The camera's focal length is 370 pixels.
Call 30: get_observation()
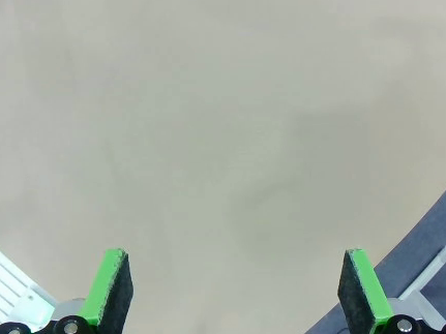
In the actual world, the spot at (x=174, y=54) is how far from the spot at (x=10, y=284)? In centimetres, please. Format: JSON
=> {"result_cm": 47.5}
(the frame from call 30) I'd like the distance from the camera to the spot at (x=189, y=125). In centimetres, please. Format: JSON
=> {"result_cm": 37.4}
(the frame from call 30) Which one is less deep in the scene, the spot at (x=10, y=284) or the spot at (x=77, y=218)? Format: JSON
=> {"result": "spot at (x=77, y=218)"}
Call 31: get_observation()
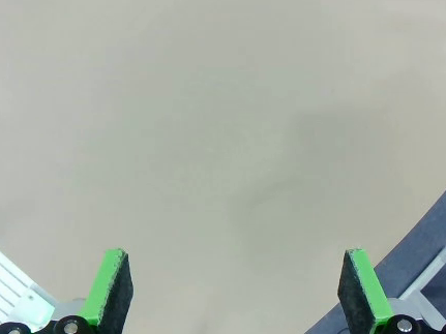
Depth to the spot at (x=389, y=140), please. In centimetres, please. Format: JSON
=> {"result_cm": 38.5}
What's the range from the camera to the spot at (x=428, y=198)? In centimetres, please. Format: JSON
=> {"result_cm": 40.1}
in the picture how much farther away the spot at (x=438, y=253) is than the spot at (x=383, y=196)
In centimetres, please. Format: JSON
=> {"result_cm": 99.9}
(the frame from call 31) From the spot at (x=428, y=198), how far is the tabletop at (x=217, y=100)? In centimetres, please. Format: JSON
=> {"result_cm": 27.3}
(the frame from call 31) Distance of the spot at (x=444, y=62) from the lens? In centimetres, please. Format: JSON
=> {"result_cm": 36.9}
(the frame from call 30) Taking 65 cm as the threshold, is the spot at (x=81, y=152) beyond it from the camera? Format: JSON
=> {"result": false}
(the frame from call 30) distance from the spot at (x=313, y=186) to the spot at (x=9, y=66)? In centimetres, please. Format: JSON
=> {"result_cm": 35.5}
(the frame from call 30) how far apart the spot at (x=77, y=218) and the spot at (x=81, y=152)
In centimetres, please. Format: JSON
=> {"result_cm": 7.4}
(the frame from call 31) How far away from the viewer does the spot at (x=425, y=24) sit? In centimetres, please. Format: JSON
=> {"result_cm": 35.9}
